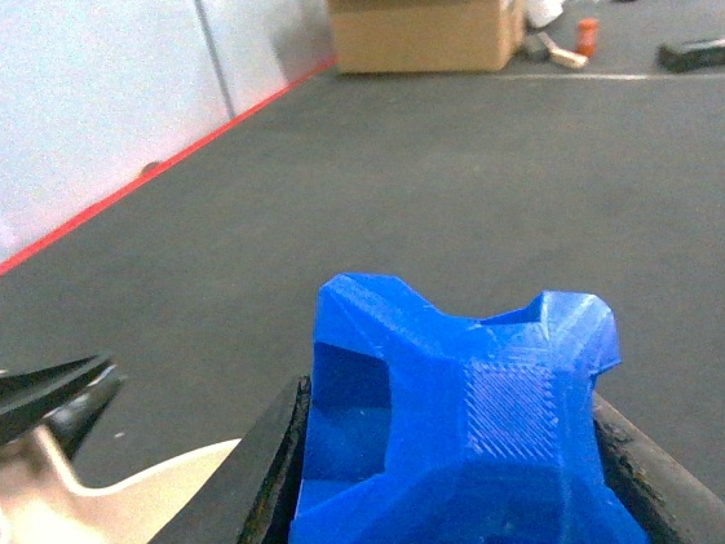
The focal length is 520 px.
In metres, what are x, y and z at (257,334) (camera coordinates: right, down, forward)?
(-0.117, 0.070, 0.585)

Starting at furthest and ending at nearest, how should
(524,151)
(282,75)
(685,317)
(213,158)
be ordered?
(282,75), (213,158), (524,151), (685,317)

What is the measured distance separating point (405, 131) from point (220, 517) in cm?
104.0

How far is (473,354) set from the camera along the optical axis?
0.07 meters

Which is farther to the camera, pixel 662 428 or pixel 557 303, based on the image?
pixel 662 428

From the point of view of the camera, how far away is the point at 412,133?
1.03m

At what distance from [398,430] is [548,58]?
1456 millimetres

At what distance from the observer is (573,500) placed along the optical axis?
7.0cm

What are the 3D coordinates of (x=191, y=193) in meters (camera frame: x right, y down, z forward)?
(-0.310, -0.144, 0.955)

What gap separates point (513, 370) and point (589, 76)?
1.28 m

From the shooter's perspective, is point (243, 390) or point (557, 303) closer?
point (557, 303)

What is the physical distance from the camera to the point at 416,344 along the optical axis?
69 mm

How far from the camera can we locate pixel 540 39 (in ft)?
4.45

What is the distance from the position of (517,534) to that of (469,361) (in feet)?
0.07

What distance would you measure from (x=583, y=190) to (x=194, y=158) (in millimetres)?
778

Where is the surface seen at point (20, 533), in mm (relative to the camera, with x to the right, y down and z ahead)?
(-136, 104, 209)

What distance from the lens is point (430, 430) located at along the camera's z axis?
62mm

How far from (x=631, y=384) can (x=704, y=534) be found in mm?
452

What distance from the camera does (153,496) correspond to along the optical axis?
0.22 metres

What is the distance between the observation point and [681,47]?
110.9 centimetres

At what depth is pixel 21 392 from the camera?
0.25 m

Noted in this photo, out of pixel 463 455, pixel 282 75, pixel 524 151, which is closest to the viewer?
pixel 463 455
